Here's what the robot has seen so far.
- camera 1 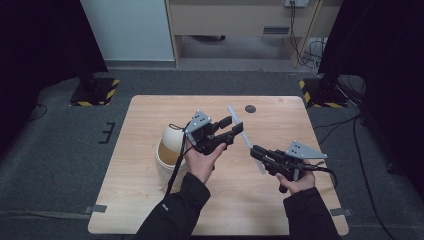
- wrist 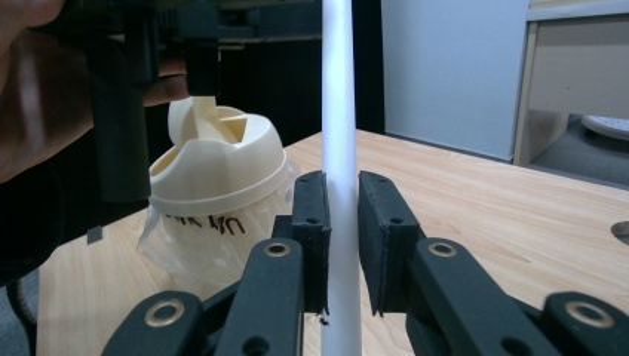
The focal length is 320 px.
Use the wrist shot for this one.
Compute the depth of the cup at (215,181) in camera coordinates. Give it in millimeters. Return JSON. {"answer_mm": 257}
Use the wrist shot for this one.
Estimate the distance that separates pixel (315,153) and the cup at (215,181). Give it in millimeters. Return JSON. {"answer_mm": 395}
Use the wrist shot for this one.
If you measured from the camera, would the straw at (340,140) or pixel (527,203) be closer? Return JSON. {"answer": "straw at (340,140)"}
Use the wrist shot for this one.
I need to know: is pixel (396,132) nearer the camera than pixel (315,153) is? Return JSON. {"answer": false}
